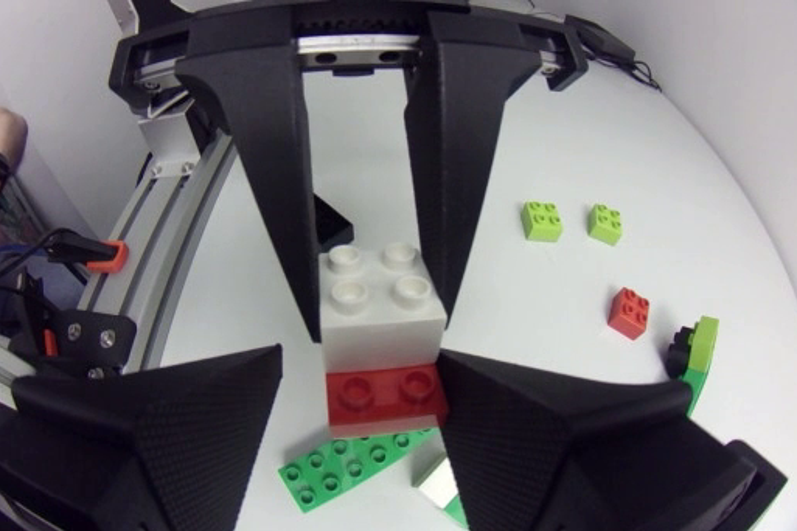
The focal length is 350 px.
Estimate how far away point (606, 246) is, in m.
0.284
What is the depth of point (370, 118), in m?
0.413
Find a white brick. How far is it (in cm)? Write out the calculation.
Pixel: (382, 317)
Endpoints: (320, 310), (441, 302)
Apparent span = √((441 − 320)² + (310 − 302)²) = 121 px
True span ≈ 3.0 cm
Distance from the camera = focal length × true span / apparent span = 350 × 3.0 / 121 = 8.7 cm
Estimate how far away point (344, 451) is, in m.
0.182
